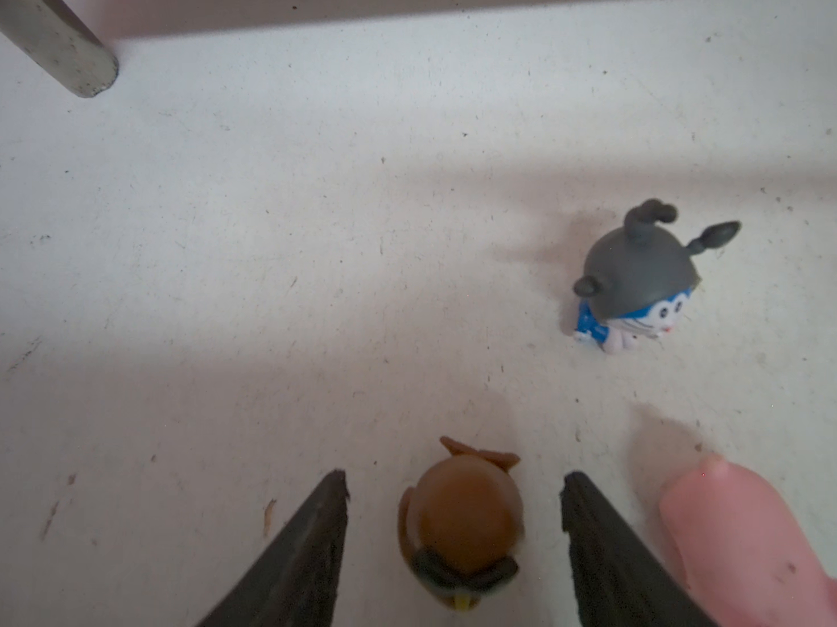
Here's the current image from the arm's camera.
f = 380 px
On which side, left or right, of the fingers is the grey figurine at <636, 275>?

Right

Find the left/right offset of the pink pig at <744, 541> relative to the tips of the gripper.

Right by 7.0cm

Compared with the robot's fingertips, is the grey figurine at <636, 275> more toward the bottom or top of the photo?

Top

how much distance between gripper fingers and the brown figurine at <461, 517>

1.4cm

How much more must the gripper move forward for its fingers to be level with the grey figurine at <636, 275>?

2.6cm

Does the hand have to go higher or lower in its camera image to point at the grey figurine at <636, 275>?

Up

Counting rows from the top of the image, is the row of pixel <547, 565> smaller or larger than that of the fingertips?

Larger

